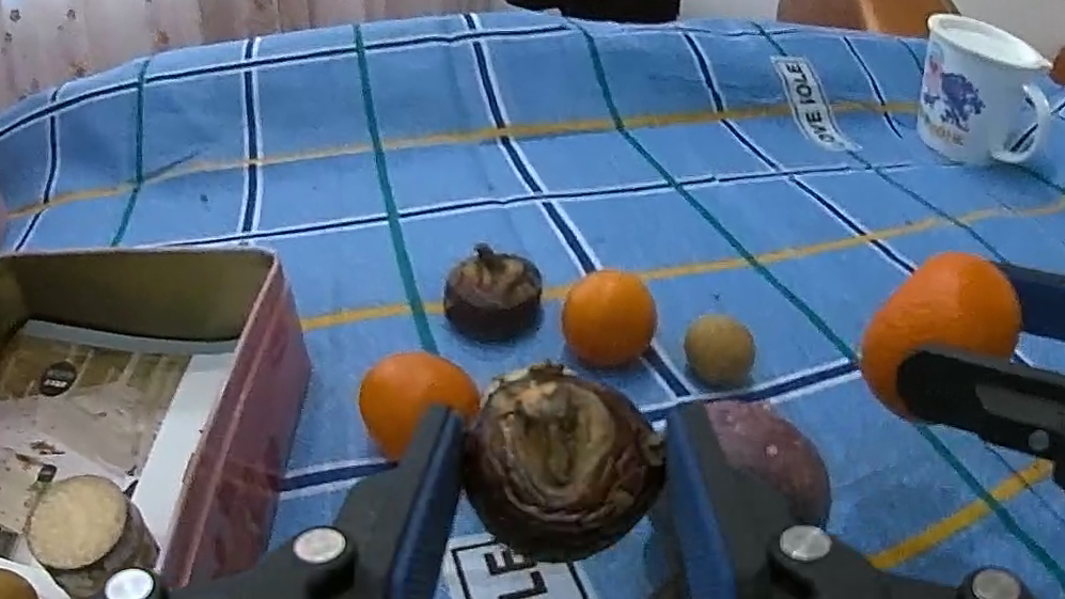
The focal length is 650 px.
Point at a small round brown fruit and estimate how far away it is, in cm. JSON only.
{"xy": [561, 458], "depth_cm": 11.3}
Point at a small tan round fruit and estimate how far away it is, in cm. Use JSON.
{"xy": [716, 343], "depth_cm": 22.5}
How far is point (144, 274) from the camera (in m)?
0.211
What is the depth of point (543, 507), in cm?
10.9
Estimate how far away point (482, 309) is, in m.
0.242
